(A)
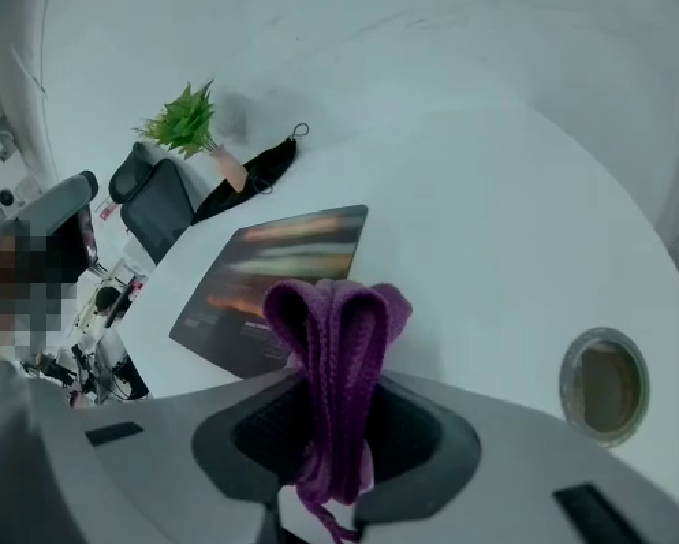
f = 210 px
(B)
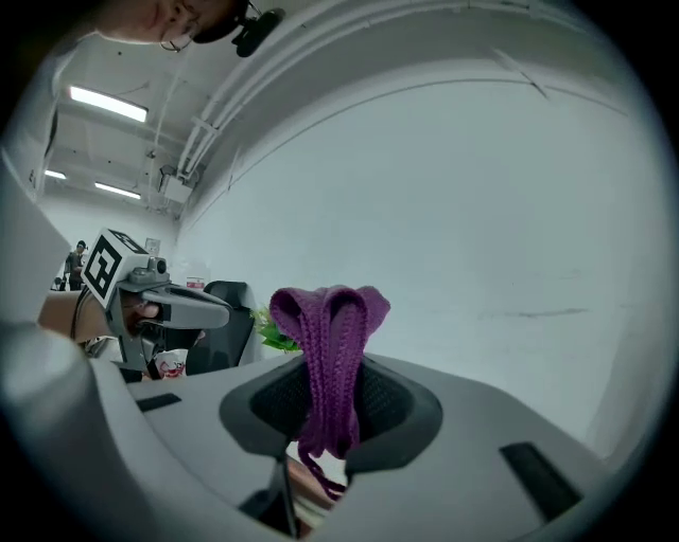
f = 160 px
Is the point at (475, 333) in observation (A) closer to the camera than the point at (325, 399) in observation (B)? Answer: nope
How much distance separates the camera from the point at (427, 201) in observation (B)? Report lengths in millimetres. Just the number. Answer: 458
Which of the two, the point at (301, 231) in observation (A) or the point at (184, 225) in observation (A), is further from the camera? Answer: point at (184, 225) in observation (A)
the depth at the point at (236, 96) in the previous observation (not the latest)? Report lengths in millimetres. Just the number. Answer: 412
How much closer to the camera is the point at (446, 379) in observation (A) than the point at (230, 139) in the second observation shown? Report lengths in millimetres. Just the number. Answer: 1658
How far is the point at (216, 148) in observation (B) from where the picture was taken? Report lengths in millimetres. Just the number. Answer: 2032
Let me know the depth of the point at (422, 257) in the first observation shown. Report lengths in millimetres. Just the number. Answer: 163
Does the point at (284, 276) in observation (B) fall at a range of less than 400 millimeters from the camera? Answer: nope
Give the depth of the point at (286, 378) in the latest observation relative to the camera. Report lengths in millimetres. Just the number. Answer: 74
